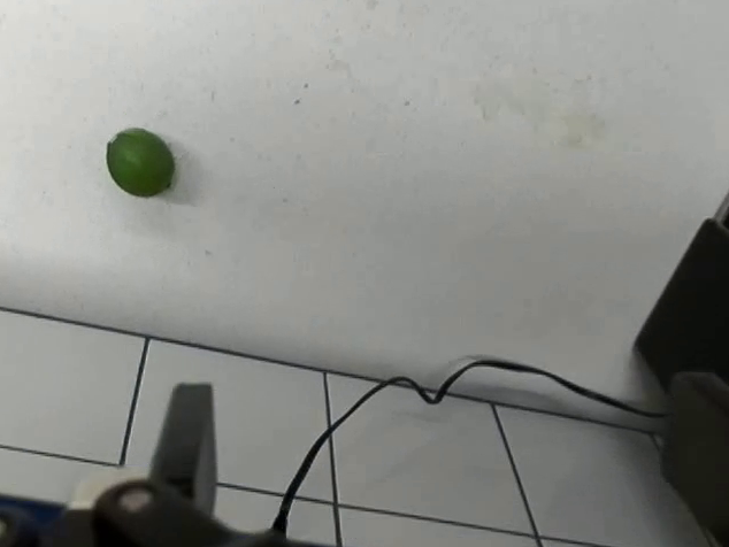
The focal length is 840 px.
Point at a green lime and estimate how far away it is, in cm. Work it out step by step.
Pixel: (138, 155)
Endpoints: (124, 130), (155, 193)
Span in pixels = sqrt((155 - 124)**2 + (193 - 130)**2) = 70 px
True span ~ 6.3 cm
Depth = focal length * true span / span in pixels = 840 * 6.3 / 70 = 75.6 cm
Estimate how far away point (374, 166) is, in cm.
82.0
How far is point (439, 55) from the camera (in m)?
0.762
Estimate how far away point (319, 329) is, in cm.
92.2
